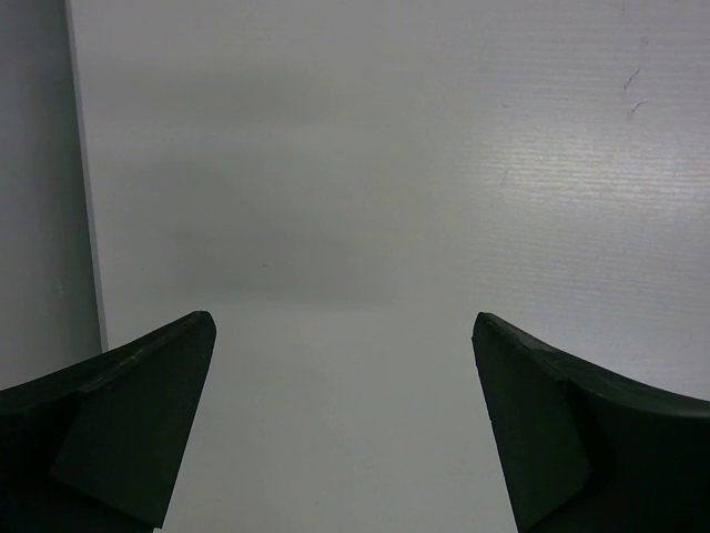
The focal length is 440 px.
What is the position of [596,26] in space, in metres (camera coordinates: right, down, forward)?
(0.136, -0.141, 0.245)

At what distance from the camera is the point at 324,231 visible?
29.5cm

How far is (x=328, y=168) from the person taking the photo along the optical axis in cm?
28.3

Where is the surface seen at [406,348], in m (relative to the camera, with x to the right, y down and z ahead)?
(0.035, 0.054, 0.311)

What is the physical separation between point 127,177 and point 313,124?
13.8 cm

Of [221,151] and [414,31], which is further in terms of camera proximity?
[221,151]

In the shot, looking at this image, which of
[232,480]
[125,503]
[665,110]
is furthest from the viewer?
[232,480]

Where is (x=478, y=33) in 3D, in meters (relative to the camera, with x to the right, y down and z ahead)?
(0.071, -0.140, 0.252)

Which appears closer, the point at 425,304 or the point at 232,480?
the point at 425,304

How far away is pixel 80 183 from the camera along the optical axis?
33.1 centimetres

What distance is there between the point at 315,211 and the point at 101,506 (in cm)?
22.4

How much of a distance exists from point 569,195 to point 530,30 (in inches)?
3.95

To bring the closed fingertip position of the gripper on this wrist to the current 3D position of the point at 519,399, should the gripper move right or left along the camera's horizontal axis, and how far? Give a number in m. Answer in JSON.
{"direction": "right", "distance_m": 0.046}

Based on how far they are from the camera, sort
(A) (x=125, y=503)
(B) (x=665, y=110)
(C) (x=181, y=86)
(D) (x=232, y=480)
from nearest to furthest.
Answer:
1. (A) (x=125, y=503)
2. (B) (x=665, y=110)
3. (C) (x=181, y=86)
4. (D) (x=232, y=480)

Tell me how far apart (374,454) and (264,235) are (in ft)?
0.619

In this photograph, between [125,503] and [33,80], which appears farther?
[33,80]

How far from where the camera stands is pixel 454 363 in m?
0.310

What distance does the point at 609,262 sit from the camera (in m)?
0.279

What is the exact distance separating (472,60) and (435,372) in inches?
8.14

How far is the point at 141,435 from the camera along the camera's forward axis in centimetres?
10.1

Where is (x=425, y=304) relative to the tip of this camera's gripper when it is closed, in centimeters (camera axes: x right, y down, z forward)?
(5.2, 0.6, 15.1)

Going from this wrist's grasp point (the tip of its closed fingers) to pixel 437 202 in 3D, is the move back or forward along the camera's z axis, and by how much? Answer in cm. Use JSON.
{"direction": "forward", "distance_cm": 13.2}

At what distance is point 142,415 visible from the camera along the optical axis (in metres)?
0.102

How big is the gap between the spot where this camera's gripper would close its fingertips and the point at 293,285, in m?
0.164

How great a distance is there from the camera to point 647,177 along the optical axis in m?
0.262

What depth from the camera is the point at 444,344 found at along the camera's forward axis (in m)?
0.307

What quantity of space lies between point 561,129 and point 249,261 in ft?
0.724
